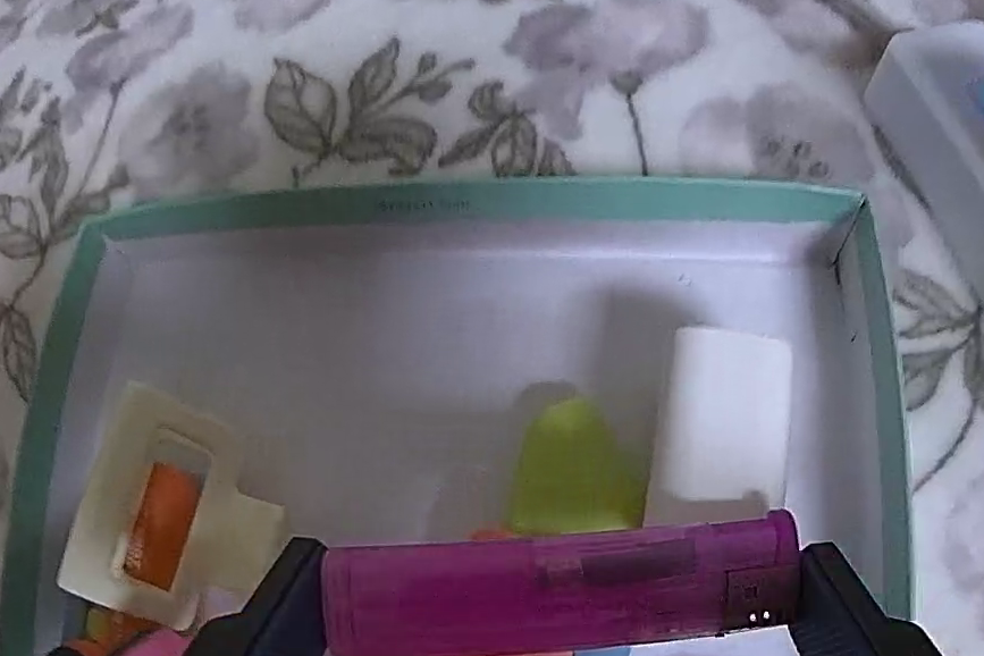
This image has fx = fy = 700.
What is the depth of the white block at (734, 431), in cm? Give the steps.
True span ≈ 2.5 cm
Edges: (658, 424), (789, 436)
Span in pixels = √((789 - 658)² + (436 - 424)²) = 132 px
Depth = focal length × true span / span in pixels = 700 × 2.5 / 132 = 13.3 cm
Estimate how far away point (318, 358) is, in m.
0.183
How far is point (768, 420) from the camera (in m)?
0.127
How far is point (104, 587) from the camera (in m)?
0.125
